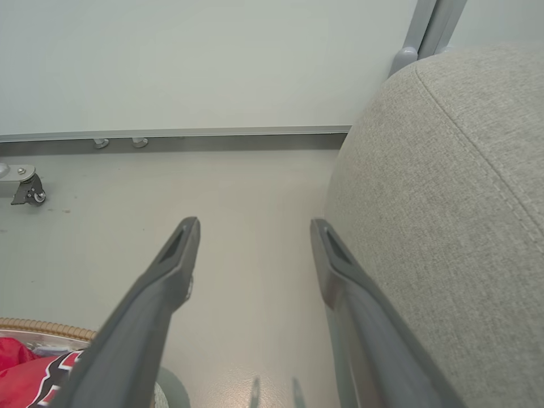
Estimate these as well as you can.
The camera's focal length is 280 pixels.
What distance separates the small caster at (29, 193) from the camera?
512 mm

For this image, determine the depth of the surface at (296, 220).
544 mm

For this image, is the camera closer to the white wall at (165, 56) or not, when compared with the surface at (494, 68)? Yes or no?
no

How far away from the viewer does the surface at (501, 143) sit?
172 mm

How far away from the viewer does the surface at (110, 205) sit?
553 mm

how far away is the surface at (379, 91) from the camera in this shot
291 mm

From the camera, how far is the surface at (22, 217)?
526 mm

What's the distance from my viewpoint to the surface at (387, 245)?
216 mm

